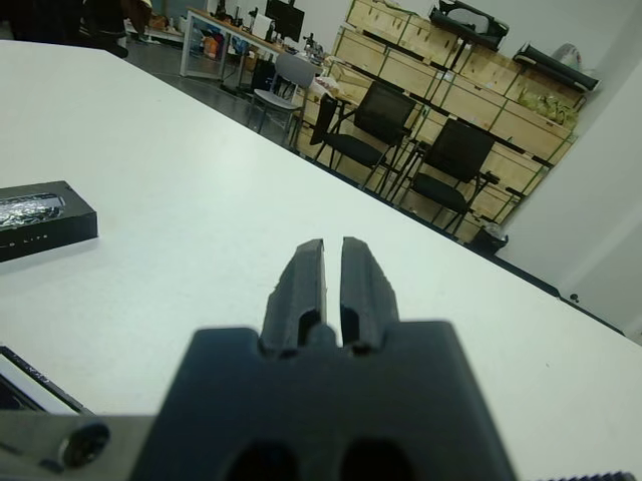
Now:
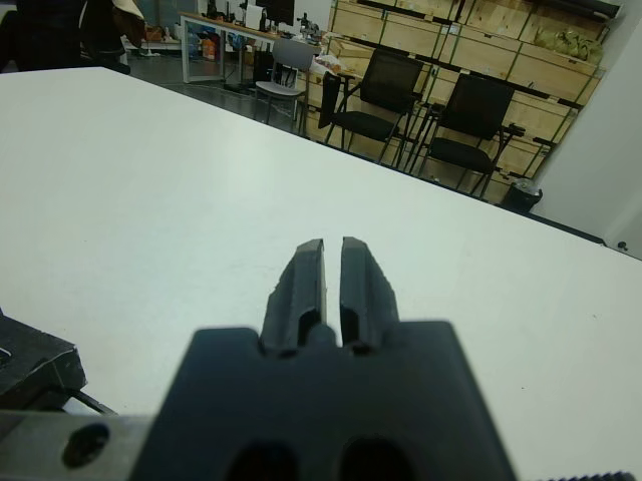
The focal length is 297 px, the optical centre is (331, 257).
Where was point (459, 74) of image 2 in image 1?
[448, 118]
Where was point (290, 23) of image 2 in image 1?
[296, 39]
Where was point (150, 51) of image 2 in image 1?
[151, 38]
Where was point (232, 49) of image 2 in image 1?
[234, 52]
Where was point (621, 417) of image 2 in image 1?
[565, 464]
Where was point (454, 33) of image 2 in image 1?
[448, 80]
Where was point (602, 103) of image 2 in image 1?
[571, 166]
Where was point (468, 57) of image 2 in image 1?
[458, 104]
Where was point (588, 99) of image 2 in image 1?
[559, 160]
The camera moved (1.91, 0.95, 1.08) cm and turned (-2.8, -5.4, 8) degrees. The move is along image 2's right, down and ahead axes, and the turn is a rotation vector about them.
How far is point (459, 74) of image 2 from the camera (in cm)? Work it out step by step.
In image 1: (448, 118)
Lens distortion: small
Without the rotation = (448, 118) rotated by (2.8, 5.4, -8) degrees = (462, 76)
Parallax in x = 462 − 459 = 3 px, too small to triangulate
Depth ≈ 208.5 cm
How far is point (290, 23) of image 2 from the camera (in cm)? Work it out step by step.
In image 1: (296, 39)
Lens distortion: small
Without the rotation = (296, 39) rotated by (2.8, 5.4, -8) degrees = (292, 24)
Parallax in x = 292 − 290 = 2 px, too small to triangulate
Depth ≈ 284.9 cm
